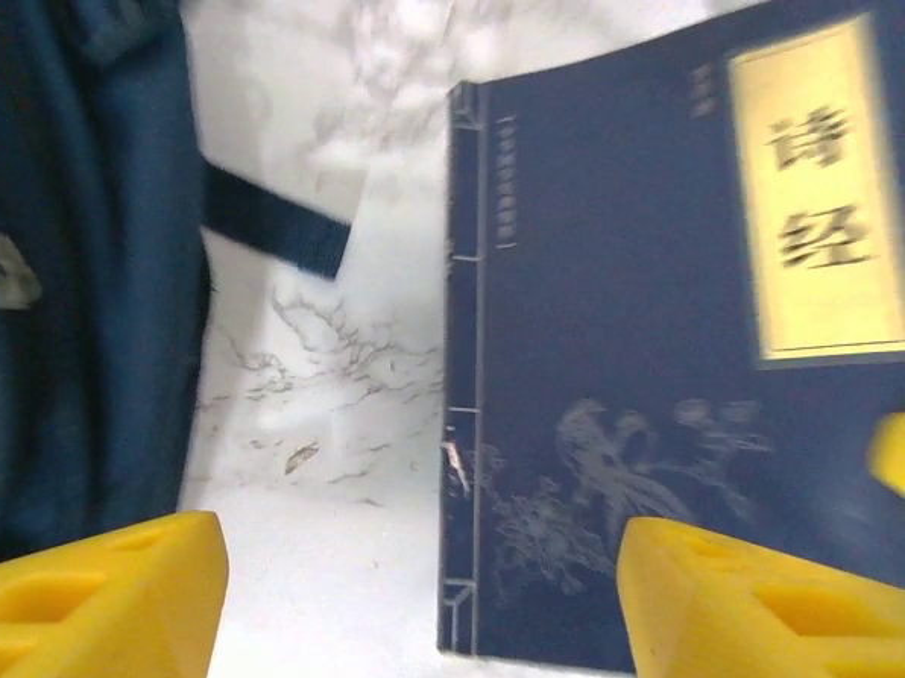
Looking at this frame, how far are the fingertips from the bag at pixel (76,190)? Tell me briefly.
0.115 m, roughly.
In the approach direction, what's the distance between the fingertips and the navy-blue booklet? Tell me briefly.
0.087 m more.
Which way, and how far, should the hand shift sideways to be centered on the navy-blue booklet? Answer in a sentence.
I'd say 0.070 m right.
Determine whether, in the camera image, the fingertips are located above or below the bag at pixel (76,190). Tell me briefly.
In the camera image, the fingertips are below the bag at pixel (76,190).
